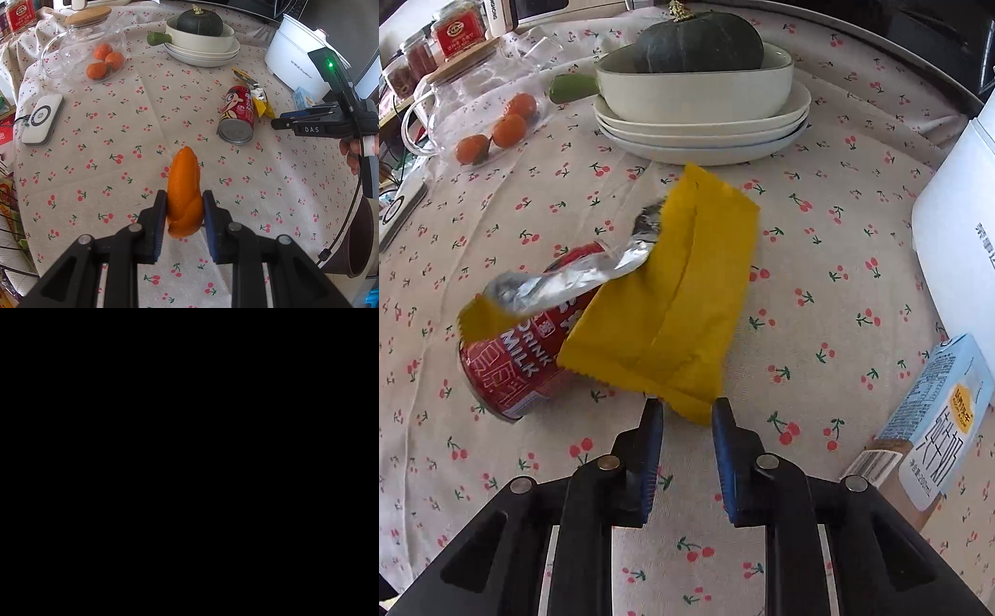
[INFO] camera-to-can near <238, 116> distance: 8.2 inches
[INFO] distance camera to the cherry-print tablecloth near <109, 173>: 7.3 inches
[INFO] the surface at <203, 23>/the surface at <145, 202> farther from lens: the surface at <203, 23>
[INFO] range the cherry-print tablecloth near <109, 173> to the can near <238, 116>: 6.9 inches
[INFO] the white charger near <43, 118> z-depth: 7.1 inches
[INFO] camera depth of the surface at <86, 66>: 9.5 inches
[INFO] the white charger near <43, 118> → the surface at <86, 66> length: 5.1 inches
